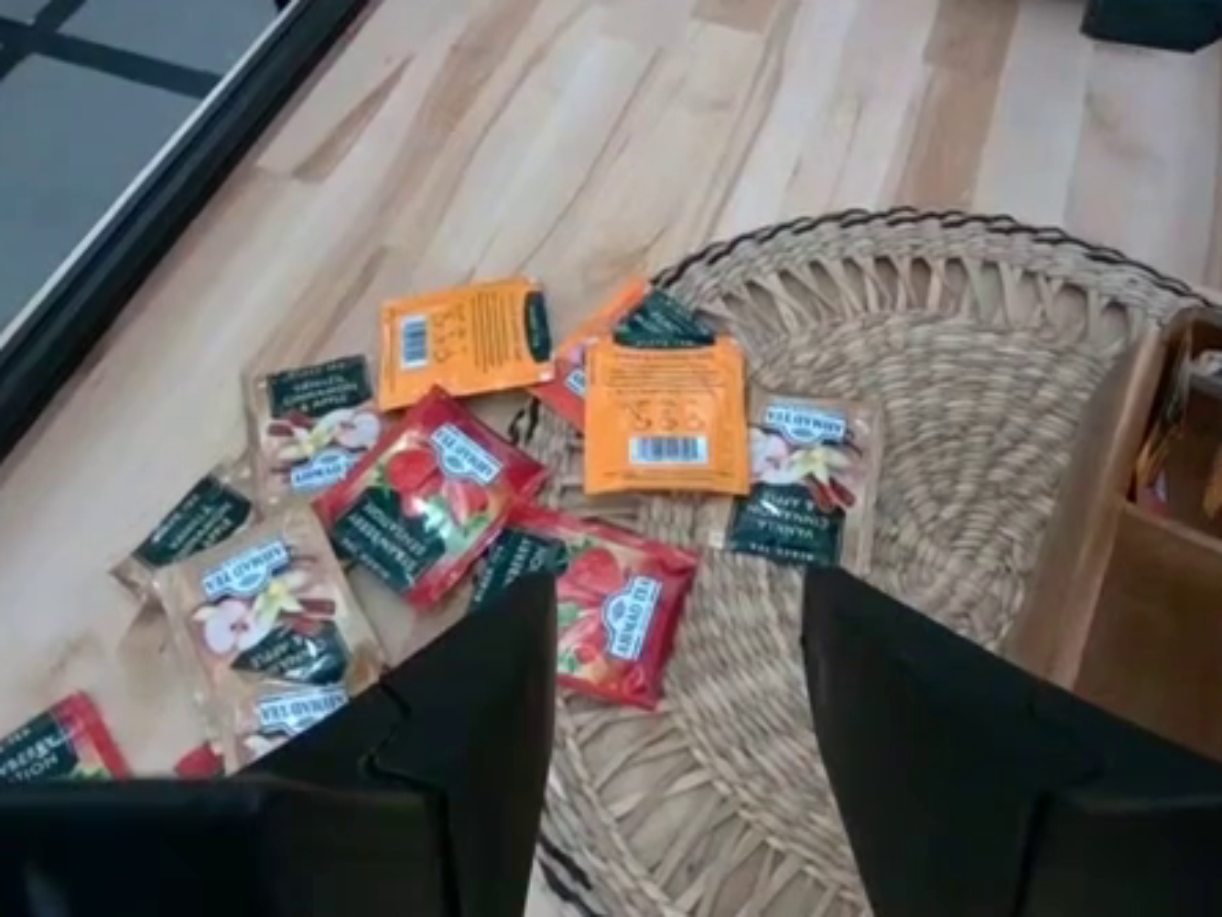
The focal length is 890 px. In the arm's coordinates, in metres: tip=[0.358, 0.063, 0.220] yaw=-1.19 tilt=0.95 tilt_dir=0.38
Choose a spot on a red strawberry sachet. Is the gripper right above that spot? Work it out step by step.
Red strawberry sachet: pixel (418, 506)
Where the gripper would land: (637, 893)
Gap right in the image ≈ -0.085 m
Gap up in the image ≈ 0.137 m
Image right, in the arm's axes = (cos(yaw), sin(yaw)) = (cos(-1.19), sin(-1.19)) = (0.372, -0.928)
Image up, in the arm's axes = (-sin(yaw), cos(yaw)) = (0.928, 0.372)
Move = gap right * image right + gap up * image up = -0.085 * (0.372, -0.928) + 0.137 * (0.928, 0.372) = (0.096, 0.130) m
New position = tip + move = (0.358, 0.063) + (0.096, 0.130) = (0.454, 0.193) m
Distance to move = sqrt(0.096^2 + 0.130^2) = 0.162 m
Lined up (within 0.02 m)? 0.162 >= 0.02, so no
